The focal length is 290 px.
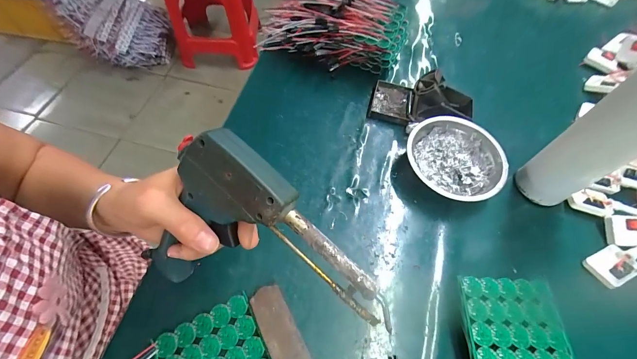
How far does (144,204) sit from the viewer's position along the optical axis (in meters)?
0.214

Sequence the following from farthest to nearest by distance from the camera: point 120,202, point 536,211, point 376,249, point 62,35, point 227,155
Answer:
point 62,35 → point 536,211 → point 376,249 → point 120,202 → point 227,155

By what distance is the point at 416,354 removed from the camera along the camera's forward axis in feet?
0.979

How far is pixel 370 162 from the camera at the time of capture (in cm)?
41.1

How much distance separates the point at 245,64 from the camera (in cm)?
157.1

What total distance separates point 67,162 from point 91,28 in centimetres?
157.5

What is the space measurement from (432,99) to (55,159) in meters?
0.470

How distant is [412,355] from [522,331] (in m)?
0.111

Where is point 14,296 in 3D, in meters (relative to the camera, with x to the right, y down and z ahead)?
(-0.201, 0.077, 0.194)

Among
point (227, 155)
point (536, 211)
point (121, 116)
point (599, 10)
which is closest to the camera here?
point (227, 155)

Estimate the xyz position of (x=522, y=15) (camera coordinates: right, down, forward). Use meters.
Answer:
(0.411, -0.329, 0.582)

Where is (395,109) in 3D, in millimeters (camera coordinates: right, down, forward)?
(120, -109, 451)

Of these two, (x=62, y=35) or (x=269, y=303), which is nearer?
(x=269, y=303)

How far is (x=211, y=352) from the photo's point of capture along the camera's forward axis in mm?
287

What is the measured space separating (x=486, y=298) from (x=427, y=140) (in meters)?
0.211

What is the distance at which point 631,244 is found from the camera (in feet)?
1.154

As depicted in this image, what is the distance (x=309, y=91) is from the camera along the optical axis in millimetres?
503

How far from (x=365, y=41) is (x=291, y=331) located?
40.3cm

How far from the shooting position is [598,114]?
0.295 m

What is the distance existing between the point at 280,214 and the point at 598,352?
1.355 ft

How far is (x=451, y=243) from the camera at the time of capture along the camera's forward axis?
1.183 feet

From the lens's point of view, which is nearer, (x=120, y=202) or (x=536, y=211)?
(x=120, y=202)
